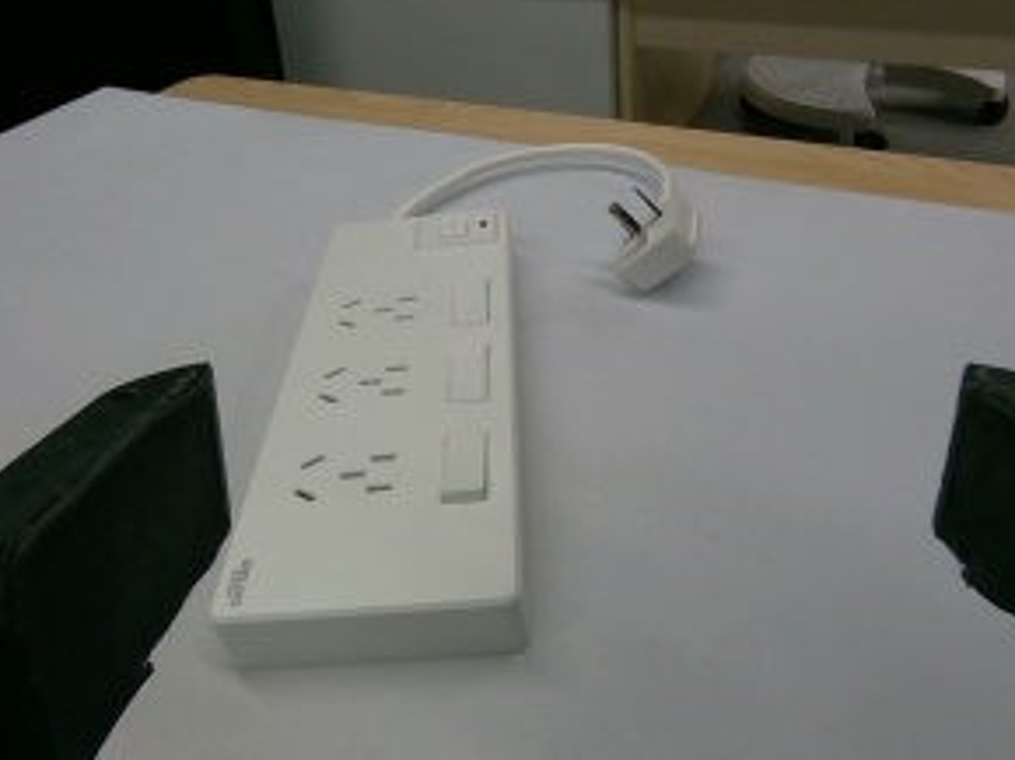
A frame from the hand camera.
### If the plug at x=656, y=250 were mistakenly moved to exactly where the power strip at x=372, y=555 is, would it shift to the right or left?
Left

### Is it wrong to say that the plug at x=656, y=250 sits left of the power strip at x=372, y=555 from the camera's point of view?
Yes

